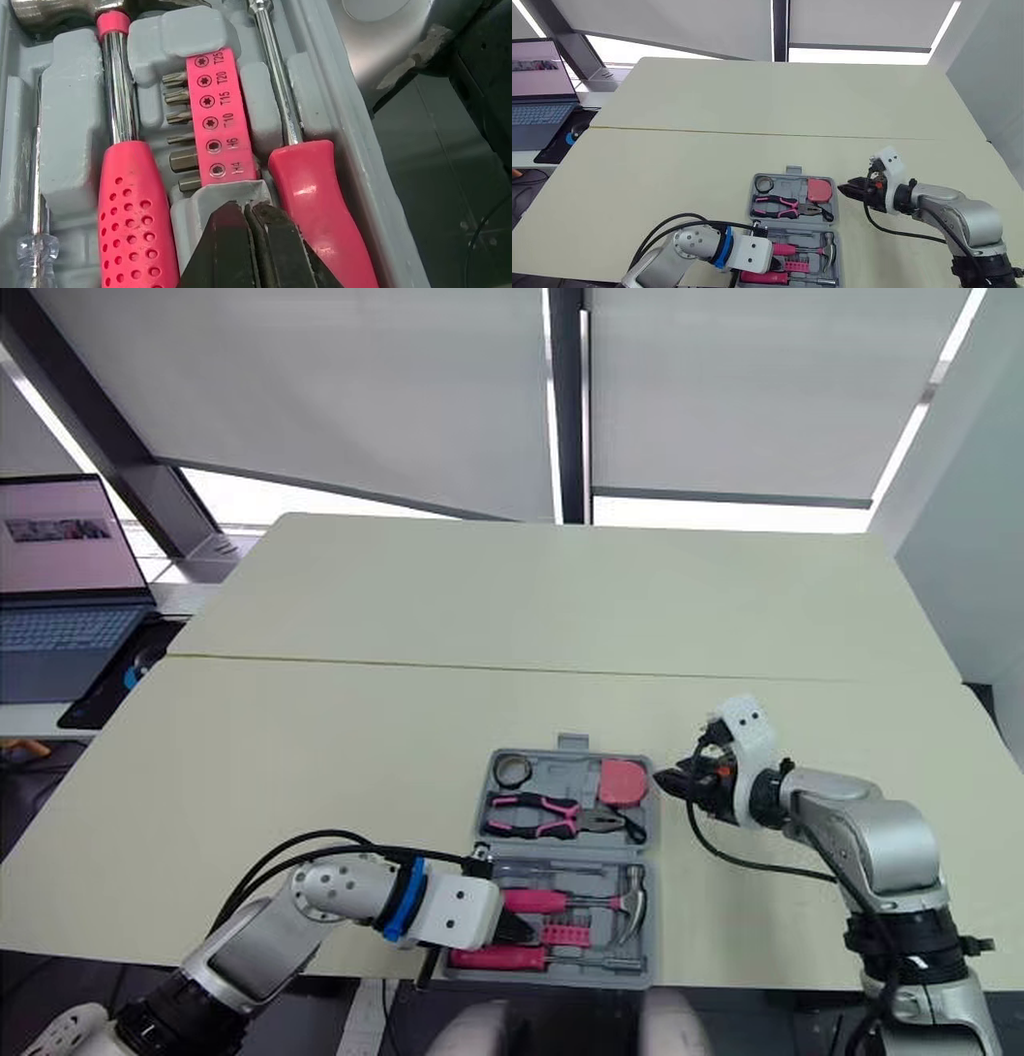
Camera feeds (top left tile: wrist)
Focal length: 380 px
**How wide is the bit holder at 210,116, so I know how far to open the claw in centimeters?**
1.6

